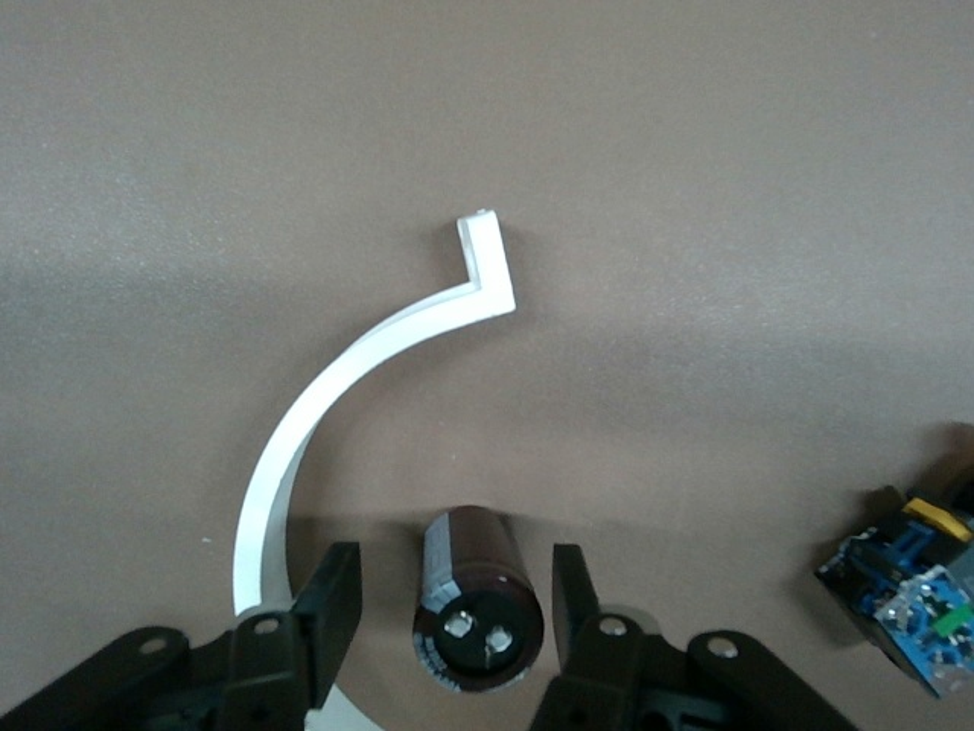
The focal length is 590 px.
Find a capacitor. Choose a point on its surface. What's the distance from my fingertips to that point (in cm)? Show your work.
Where the fingertips would meet: pixel (454, 595), depth ≈ 16.4 cm
Capacitor: pixel (477, 600), depth ≈ 13.1 cm
Forward = object depth − fingertip depth = 13.1 − 16.4 = -3.3 cm
Right of the fingertips ≈ 0.7 cm
Down from the fingertips ≈ -1.1 cm
Total distance = √(forward² + right² + down²) = √((-3.3)² + 0.7² + (-1.1)²) = 3.5 cm
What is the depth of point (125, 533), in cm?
16.8
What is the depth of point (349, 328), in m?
0.17
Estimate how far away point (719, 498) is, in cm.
18.3
